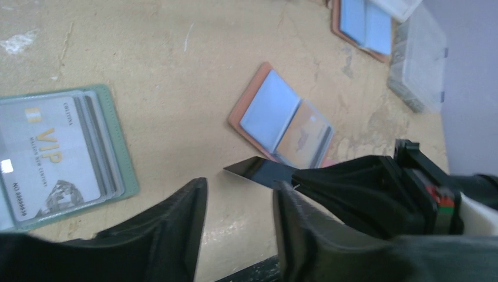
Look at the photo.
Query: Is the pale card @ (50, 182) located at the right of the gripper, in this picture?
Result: nope
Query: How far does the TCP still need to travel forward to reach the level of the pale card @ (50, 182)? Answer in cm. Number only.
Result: 2.5
